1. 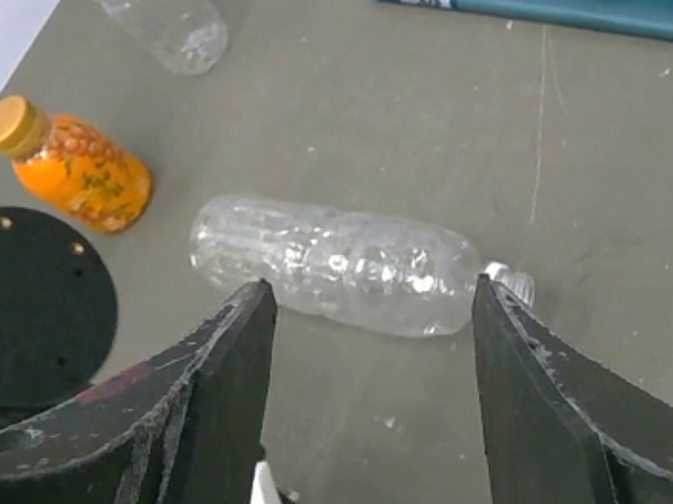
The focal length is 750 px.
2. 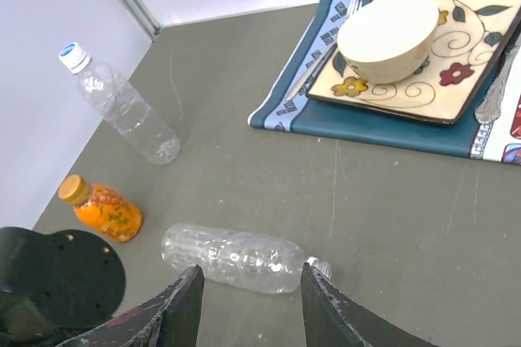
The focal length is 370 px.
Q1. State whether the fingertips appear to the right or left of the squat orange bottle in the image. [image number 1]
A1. Right

